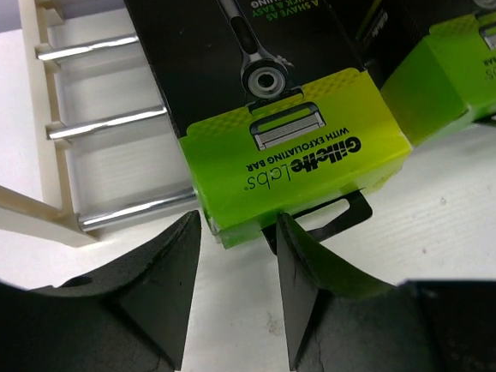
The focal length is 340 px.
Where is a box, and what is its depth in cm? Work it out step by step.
Location: (283, 126)
Edges: (168, 110), (347, 39)
Span in pixels = √((347 − 168)² + (110 − 39)²) = 193 px
Real span ≈ 9.1 cm
Distance = focal length × real span ÷ span in pixels = 340 × 9.1 ÷ 193 = 16.0 cm
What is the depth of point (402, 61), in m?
0.187
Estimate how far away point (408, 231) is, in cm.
22.6
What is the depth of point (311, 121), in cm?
14.9
